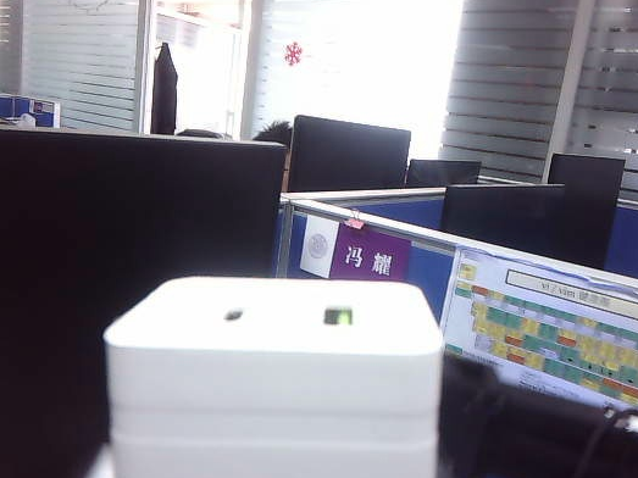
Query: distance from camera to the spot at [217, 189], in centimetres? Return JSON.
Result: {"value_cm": 49.7}
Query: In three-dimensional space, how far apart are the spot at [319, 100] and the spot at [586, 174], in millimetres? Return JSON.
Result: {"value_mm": 1128}
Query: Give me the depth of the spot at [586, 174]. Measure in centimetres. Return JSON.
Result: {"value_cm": 139.2}
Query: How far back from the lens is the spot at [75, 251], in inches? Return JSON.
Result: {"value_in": 16.2}
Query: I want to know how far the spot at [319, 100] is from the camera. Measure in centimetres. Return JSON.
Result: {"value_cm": 220.2}
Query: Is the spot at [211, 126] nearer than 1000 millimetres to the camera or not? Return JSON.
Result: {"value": false}
